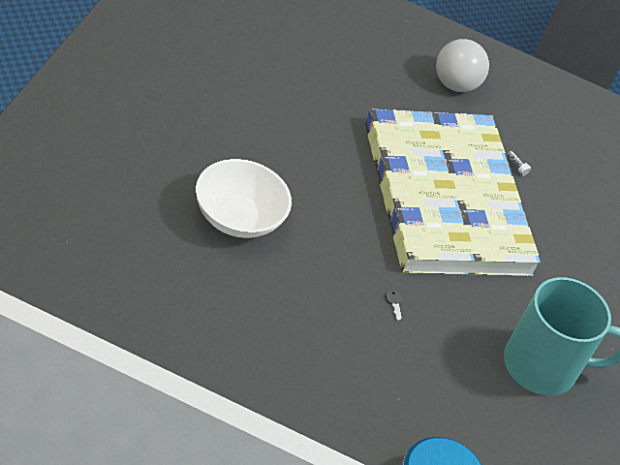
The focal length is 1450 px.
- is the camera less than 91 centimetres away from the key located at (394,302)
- No
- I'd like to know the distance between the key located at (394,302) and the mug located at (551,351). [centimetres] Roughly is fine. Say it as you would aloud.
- Eighteen centimetres
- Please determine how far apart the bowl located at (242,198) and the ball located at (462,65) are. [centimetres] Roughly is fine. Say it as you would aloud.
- Thirty-five centimetres
